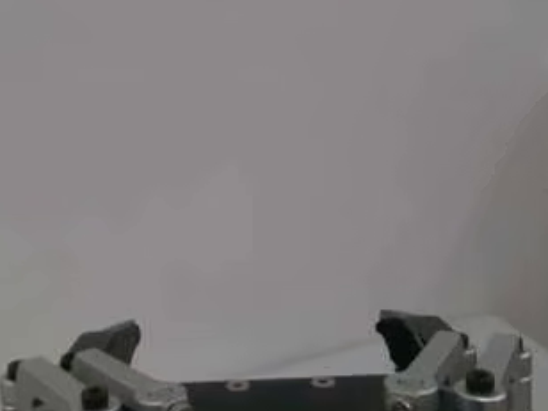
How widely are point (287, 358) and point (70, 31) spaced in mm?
377

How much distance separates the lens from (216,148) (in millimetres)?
544

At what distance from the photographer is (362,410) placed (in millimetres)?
154

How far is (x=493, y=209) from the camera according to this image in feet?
1.922

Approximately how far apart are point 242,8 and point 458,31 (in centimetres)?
20.0

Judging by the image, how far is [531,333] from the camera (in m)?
0.615

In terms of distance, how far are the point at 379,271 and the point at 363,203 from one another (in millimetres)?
70

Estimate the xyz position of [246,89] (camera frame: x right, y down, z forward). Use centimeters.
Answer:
(-2.6, -10.6, 53.8)

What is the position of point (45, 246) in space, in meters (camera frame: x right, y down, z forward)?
(-0.218, 0.039, 0.543)

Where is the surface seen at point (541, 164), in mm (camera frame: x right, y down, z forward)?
(256, -40, 583)

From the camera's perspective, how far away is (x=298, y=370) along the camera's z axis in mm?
578

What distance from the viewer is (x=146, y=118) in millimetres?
532

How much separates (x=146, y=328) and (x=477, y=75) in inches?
15.66

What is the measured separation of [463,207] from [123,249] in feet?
1.083

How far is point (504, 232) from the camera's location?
23.30 inches

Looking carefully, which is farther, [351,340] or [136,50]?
[351,340]

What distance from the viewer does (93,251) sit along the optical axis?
1.806 feet

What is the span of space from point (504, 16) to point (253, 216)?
29.6cm

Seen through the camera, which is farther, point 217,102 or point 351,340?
point 351,340

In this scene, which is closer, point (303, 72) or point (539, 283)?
point (303, 72)

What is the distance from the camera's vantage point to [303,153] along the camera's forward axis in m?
0.555
